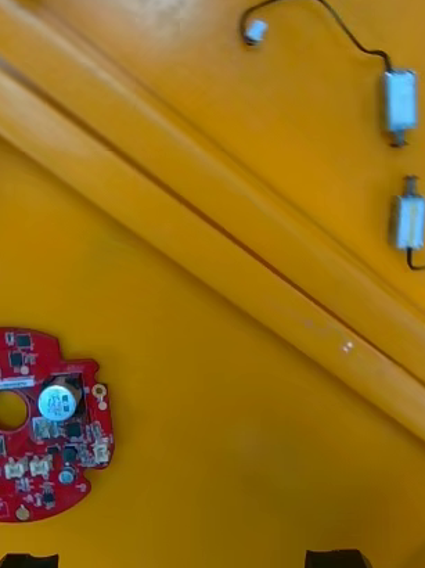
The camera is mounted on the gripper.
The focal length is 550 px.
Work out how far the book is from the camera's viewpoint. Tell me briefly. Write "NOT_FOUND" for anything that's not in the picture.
NOT_FOUND

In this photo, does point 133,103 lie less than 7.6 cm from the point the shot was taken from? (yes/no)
no

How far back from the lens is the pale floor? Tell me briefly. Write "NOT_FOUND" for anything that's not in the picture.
NOT_FOUND

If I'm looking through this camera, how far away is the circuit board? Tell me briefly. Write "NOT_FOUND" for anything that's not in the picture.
It's 23.5 cm away.

